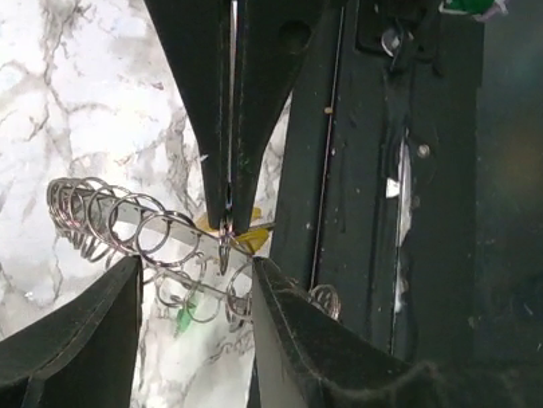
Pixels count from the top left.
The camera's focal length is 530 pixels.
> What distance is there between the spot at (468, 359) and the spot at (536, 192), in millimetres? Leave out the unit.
153
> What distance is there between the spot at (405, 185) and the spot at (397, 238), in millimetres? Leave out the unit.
44
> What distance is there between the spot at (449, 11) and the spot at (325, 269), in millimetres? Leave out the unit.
265
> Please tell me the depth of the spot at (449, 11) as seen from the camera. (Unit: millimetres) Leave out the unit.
487
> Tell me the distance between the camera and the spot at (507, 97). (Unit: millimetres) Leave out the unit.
475
